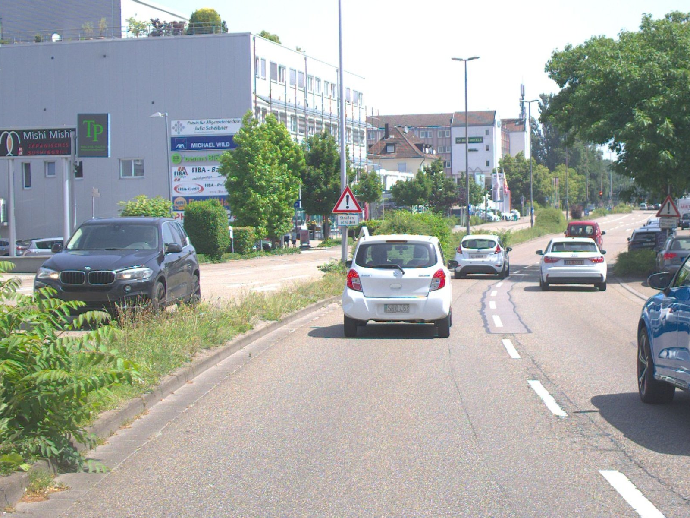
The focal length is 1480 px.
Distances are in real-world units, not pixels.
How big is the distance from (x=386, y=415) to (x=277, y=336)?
28.8 feet

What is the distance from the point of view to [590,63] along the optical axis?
181 feet

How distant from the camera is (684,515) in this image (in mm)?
8068

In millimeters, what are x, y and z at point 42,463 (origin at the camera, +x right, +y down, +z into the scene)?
(-1849, 1240, 9073)

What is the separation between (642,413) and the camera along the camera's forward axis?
12607 millimetres

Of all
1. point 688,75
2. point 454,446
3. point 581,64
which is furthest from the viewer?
point 581,64

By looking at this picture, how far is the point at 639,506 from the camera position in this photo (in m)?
8.29

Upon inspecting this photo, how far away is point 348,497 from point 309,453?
171 centimetres

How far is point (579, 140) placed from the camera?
195ft

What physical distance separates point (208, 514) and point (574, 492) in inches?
88.1

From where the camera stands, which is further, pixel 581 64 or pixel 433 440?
pixel 581 64

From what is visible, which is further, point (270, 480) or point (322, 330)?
point (322, 330)

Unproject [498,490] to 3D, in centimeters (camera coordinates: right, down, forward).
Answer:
(92, 137, 880)

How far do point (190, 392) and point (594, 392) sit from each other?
391 cm

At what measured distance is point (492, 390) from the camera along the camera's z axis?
14569 millimetres

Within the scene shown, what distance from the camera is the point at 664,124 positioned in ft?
160

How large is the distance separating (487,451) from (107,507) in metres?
3.13

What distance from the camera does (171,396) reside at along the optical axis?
13482mm

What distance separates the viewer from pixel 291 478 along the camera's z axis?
9.24m

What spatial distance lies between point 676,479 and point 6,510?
4.20 metres

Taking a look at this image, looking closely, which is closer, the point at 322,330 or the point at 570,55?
the point at 322,330

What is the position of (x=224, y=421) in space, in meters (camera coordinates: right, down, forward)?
(-0.98, 1.31, 12.02)

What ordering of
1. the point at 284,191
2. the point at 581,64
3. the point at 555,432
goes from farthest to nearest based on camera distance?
the point at 284,191
the point at 581,64
the point at 555,432
